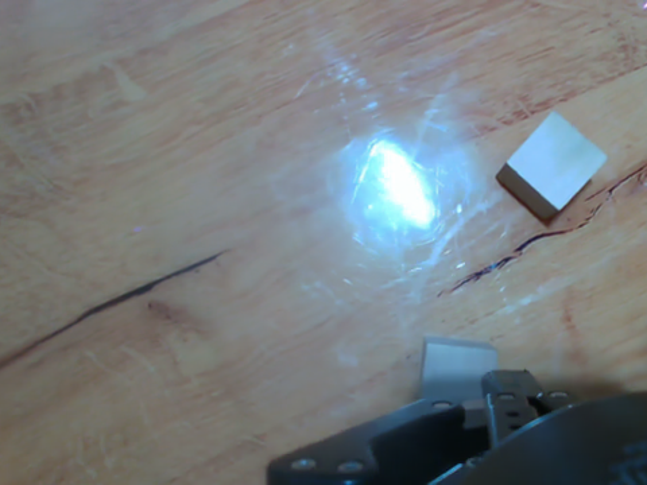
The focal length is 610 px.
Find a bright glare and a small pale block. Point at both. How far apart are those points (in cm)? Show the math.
Bright glare: pixel (405, 193), depth ≈ 27.9 cm
Small pale block: pixel (554, 163), depth ≈ 24.9 cm
Difference across the image ≈ 6.2 cm
Depth difference = 27.9 - 24.9 = 3.0 cm
Distance = √(difference across the image² + depth difference²) = √(6.2² + 3.0²) = 6.9 cm
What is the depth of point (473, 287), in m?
0.28
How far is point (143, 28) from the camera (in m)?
0.28
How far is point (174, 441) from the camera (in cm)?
27.3
